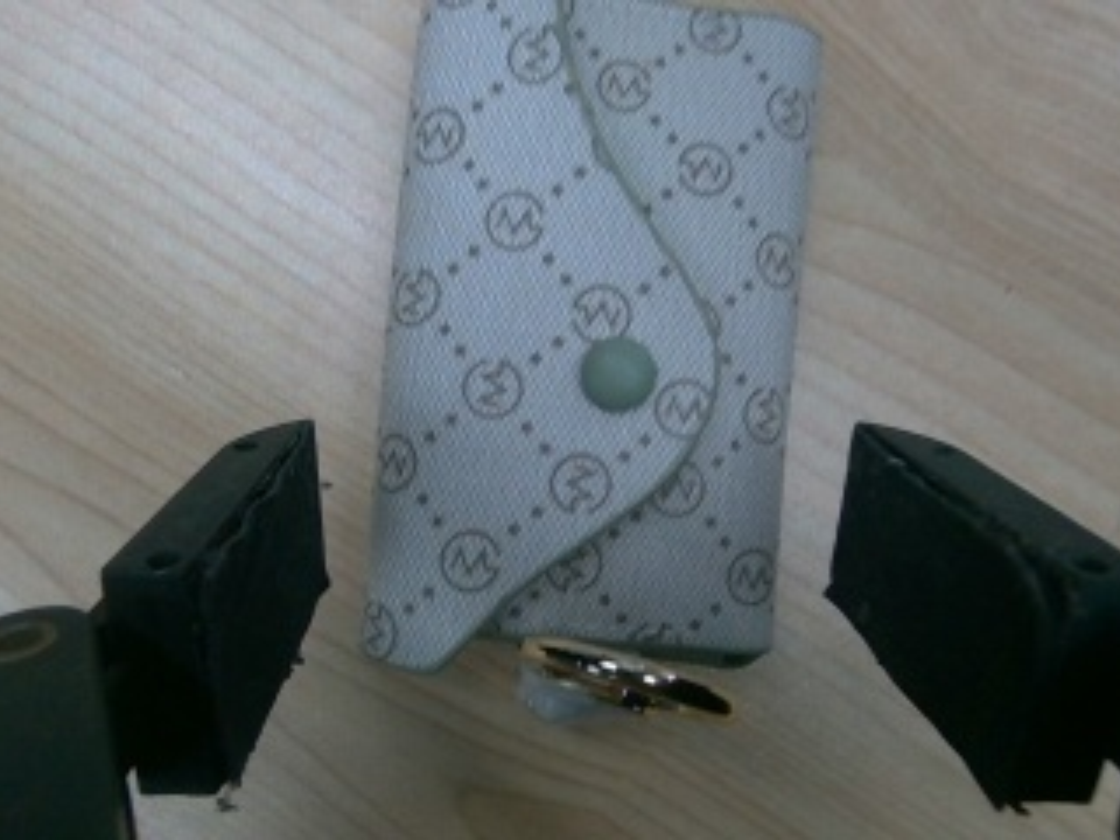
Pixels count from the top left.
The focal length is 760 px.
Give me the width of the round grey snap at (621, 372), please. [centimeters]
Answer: 1.0 centimeters
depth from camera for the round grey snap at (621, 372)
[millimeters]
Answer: 106 millimeters
